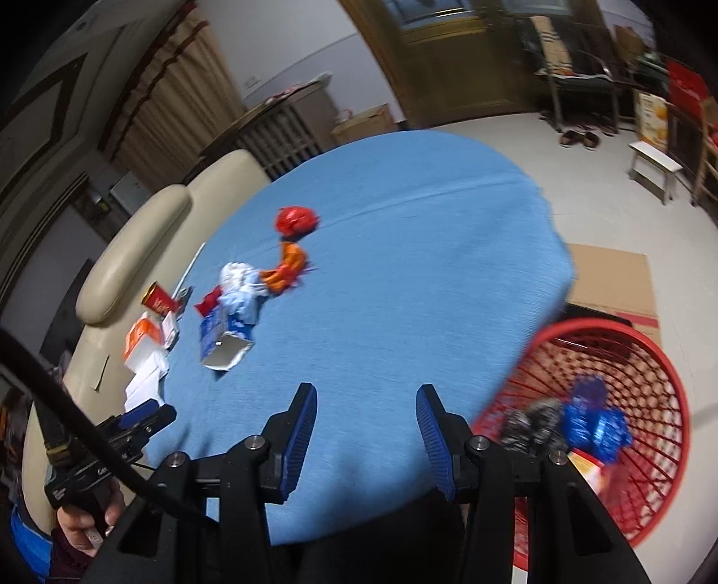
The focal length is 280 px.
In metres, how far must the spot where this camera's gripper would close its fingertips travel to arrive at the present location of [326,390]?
0.123

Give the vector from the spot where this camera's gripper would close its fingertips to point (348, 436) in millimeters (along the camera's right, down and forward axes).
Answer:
(-14, 59, 79)

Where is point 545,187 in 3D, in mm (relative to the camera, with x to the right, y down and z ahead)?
(928, -662, 1074)

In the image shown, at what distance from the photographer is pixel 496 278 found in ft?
0.738

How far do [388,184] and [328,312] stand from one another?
0.250 m

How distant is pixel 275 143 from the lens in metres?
1.839

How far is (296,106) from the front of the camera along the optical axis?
1554 mm

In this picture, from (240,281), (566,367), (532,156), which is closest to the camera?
(566,367)

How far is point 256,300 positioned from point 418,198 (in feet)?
0.858

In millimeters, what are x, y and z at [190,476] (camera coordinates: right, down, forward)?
(-52, 49, 61)

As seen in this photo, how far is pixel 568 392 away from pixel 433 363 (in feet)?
0.664

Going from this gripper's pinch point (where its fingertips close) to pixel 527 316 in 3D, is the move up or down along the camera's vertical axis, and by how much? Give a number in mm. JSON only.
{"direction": "up", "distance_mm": 37}

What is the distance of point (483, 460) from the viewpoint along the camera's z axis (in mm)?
67

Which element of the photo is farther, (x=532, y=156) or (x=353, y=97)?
(x=353, y=97)

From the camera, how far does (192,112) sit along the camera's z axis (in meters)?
2.008

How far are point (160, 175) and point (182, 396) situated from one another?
4.143 meters

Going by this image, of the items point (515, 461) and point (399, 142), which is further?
point (399, 142)

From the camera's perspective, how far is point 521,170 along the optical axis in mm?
307

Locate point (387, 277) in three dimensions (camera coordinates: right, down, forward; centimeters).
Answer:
(2.5, -4.1, 28.9)

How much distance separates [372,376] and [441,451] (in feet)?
0.501

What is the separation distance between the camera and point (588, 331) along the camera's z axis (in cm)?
20.4

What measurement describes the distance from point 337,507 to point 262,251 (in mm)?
439

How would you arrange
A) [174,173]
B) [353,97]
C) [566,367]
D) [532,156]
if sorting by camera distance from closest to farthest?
[566,367] < [532,156] < [353,97] < [174,173]

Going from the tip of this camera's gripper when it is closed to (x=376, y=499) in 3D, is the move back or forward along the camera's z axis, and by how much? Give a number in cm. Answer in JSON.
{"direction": "forward", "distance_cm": 4.5}

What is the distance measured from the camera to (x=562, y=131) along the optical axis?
125.0 centimetres

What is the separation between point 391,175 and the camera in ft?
1.402

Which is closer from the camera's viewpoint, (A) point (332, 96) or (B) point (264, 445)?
(B) point (264, 445)
